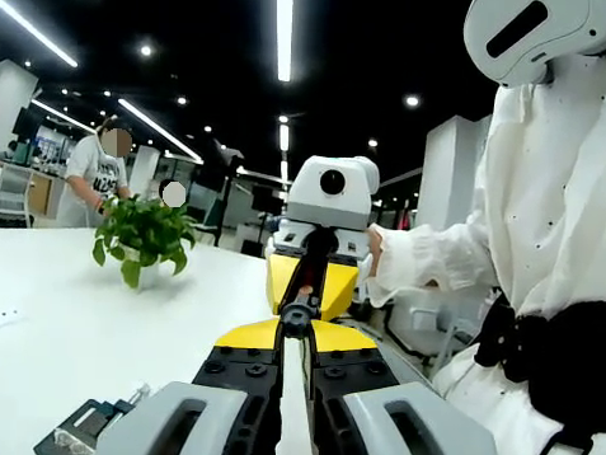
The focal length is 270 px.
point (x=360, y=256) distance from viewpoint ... 20.2 centimetres
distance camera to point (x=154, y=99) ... 396.3 centimetres
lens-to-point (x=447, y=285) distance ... 34.0 centimetres
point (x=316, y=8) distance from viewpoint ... 176.4 centimetres
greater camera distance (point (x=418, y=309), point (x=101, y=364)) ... point (x=418, y=309)
